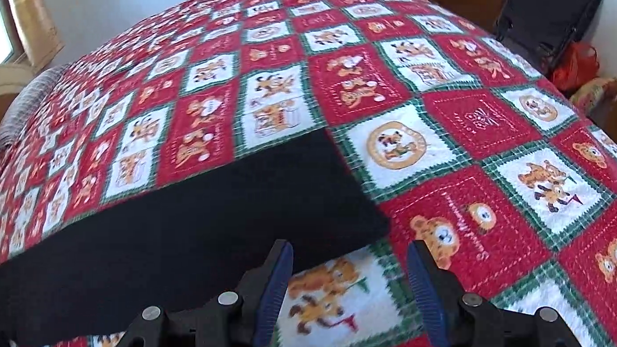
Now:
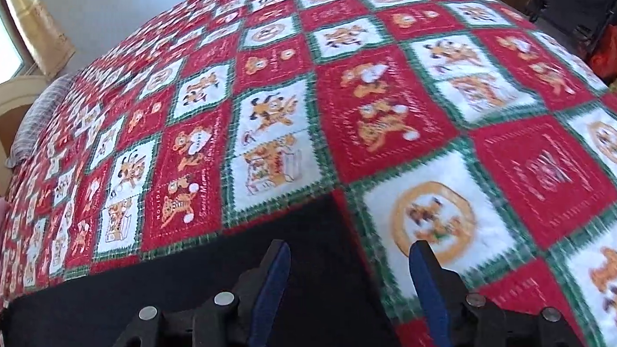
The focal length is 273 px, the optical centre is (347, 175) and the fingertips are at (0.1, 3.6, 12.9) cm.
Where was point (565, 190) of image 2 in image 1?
[493, 130]
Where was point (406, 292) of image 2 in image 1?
[380, 184]
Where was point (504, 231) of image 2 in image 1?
[447, 150]
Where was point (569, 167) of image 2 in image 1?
[499, 118]
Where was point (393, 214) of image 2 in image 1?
[367, 141]
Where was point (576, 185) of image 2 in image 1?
[503, 128]
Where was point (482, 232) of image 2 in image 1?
[431, 149]
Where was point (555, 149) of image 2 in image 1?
[487, 108]
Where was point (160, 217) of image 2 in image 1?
[175, 160]
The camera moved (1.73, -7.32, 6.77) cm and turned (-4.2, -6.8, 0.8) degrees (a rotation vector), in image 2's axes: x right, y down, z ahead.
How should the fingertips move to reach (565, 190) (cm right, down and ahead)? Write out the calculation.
Same point in image 1: (493, 130)
Lens distortion: too large to triangulate
Depth by eye ≈ 14.5 cm
Right of the camera ≈ 15.2 cm
Down from the camera ≈ 1.1 cm
From the fingertips = (right, down, depth) - fingertips = (15.2, 1.1, 14.5) - (0.1, 3.6, 12.9) = (15.1, -2.5, 1.6) cm
Between the fingers? no
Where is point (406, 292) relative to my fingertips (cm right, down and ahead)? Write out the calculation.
Same point in image 1: (380, 184)
Lens distortion: too large to triangulate
Depth by eye ≈ 13.9 cm
Right of the camera ≈ 3.3 cm
Down from the camera ≈ 6.5 cm
From the fingertips = (right, down, depth) - fingertips = (3.3, 6.5, 13.9) - (0.1, 3.6, 12.9) = (3.2, 2.9, 1.0) cm
Between the fingers? no
